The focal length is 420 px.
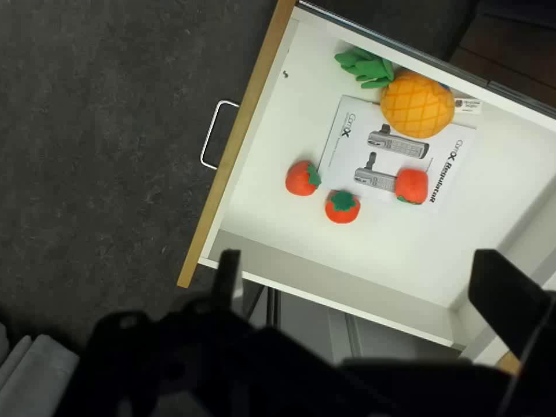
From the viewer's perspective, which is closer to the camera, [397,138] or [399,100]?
[399,100]

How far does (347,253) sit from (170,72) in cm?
90.9

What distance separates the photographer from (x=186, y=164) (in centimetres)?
150.8

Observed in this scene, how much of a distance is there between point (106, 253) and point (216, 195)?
4.240 ft

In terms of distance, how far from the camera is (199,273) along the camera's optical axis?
173.5 cm

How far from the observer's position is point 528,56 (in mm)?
889

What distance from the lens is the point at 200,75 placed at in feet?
4.423

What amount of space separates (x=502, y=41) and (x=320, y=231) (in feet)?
2.262

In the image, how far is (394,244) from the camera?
0.741 m

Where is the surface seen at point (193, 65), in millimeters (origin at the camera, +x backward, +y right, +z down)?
(-1334, -267, -450)

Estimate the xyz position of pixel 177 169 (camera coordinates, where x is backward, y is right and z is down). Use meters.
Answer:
(-1.518, -0.360, -0.138)

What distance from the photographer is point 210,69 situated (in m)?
1.337

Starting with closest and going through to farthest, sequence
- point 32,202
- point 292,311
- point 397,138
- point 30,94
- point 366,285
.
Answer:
point 397,138, point 366,285, point 292,311, point 30,94, point 32,202

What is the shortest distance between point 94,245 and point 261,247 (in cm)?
117.0

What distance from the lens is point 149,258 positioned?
171.5 centimetres

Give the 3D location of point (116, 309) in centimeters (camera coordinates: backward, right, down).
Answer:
(-184.5, -70.4, 44.2)

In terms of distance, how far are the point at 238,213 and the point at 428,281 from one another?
1.201 ft

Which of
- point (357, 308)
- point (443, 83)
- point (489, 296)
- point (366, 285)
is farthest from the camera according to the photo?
point (366, 285)

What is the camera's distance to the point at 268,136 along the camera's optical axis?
25.70 inches

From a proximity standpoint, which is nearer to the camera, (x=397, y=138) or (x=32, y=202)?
(x=397, y=138)

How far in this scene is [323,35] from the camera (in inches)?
22.71

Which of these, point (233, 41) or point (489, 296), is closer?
point (489, 296)

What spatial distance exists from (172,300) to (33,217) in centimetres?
63.7
